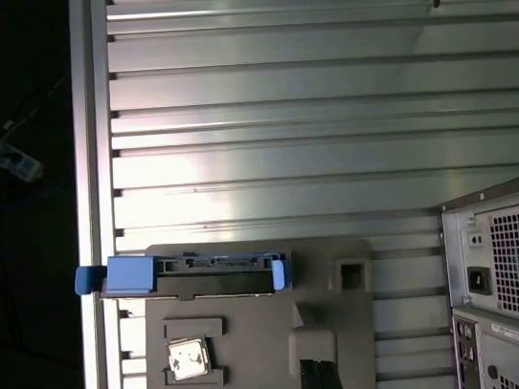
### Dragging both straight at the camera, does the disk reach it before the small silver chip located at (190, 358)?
yes

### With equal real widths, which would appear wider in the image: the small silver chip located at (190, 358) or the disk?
the disk

